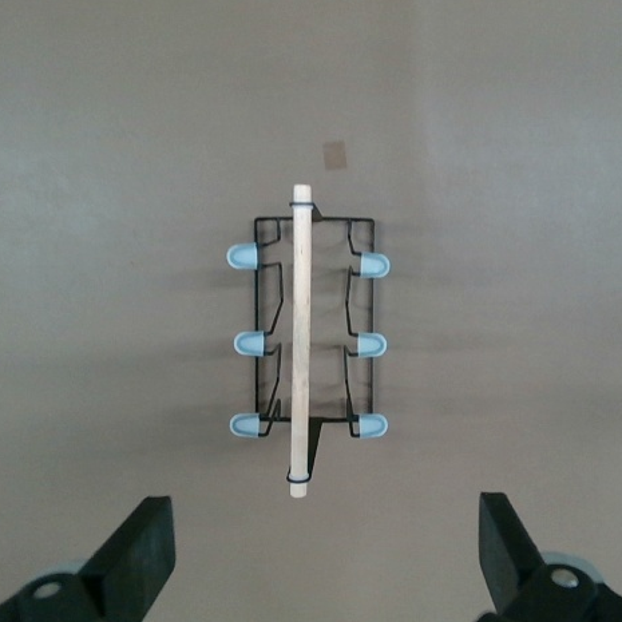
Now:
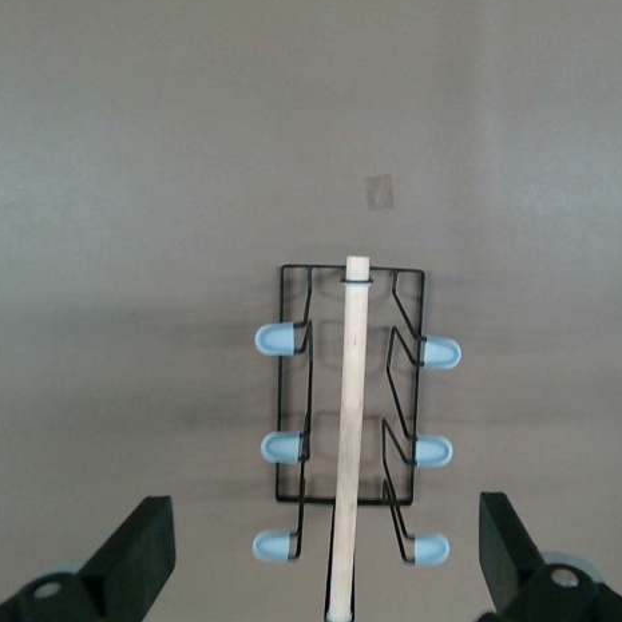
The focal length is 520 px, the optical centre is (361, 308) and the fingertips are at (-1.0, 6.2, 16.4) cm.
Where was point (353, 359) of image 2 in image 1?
[301, 264]
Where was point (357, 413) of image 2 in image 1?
[306, 308]
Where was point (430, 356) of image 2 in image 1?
[364, 267]
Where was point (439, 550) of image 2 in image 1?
[379, 427]
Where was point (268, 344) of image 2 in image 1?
[237, 261]
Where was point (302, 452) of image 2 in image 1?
[267, 349]
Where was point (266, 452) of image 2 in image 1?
[239, 349]
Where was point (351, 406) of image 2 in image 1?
[301, 302]
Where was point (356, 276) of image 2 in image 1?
[300, 199]
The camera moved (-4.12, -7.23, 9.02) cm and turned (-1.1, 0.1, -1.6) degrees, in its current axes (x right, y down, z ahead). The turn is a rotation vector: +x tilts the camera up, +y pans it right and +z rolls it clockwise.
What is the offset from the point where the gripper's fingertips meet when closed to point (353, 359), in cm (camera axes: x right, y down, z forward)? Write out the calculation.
In image 1: (301, 264)
Lens distortion: small
Corrected for the turn = (301, 264) rotated by (1.1, -0.1, 1.6) degrees = (301, 252)
Shift in y = 252 - 359 = -107 px
Pixels from centre = 252 - 308 = -56 px
Depth = (focal length × move down - pixels from centre × move ahead) / shift = (520 × (-7.23) - (-56) × 9.02) / (-107) = (-3759.6 - (-505.12)) / (-107) = -3254.48 / (-107) = 30.4 cm
Right of the camera = (x - centre x) × depth / focal length = (353 - 361) × 30.4 / 520 = -0.5 cm
Down from the camera = (y - centre y) × depth / focal length = (359 - 308) × 30.4 / 520 = 3.0 cm
Offset = (right, down, depth) - fingertips = (-0.5, 3.0, 30.4) - (-1.0, 6.2, 16.4) = (0.5, -3.2, 14.0) cm
Between the fingers? no
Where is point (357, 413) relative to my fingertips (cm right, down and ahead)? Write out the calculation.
In image 1: (306, 308)
Lens distortion: small
Corrected for the turn = (306, 308) rotated by (1.1, -0.1, 1.6) degrees = (305, 296)
Shift in y = 296 - 413 = -117 px
Pixels from centre = 296 - 308 = -12 px
Depth = (focal length × move down - pixels from centre × move ahead) / shift = (520 × (-7.23) - (-12) × 9.02) / (-117) = (-3759.6 - (-108.24)) / (-117) = -3651.36 / (-117) = 31.2 cm
Right of the camera = (x - centre x) × depth / focal length = (357 - 361) × 31.2 / 520 = -0.2 cm
Down from the camera = (y - centre y) × depth / focal length = (413 - 308) × 31.2 / 520 = 6.3 cm
Offset = (right, down, depth) - fingertips = (-0.2, 6.3, 31.2) - (-1.0, 6.2, 16.4) = (0.8, 0.1, 14.8) cm
Between the fingers? no
